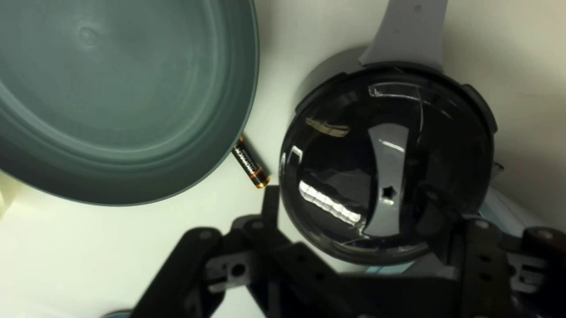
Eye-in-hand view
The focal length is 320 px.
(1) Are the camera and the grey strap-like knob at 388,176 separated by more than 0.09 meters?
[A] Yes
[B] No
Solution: [A] Yes
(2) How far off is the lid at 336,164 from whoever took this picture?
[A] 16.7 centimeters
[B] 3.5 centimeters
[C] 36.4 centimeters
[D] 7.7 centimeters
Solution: [A] 16.7 centimeters
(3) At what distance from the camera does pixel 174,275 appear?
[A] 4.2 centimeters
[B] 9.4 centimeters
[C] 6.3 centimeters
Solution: [B] 9.4 centimeters
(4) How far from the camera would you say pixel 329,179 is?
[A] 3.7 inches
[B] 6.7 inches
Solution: [B] 6.7 inches
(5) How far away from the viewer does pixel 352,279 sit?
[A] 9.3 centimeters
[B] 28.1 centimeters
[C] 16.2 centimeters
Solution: [A] 9.3 centimeters
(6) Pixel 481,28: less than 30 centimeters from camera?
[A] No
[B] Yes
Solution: [B] Yes
